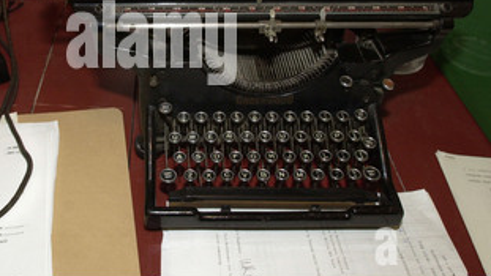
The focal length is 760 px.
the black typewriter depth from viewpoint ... 789 millimetres
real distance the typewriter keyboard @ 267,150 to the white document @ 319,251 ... 114 millimetres
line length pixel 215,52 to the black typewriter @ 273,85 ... 69 millimetres
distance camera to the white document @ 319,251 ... 728 millimetres
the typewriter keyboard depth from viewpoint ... 784 millimetres
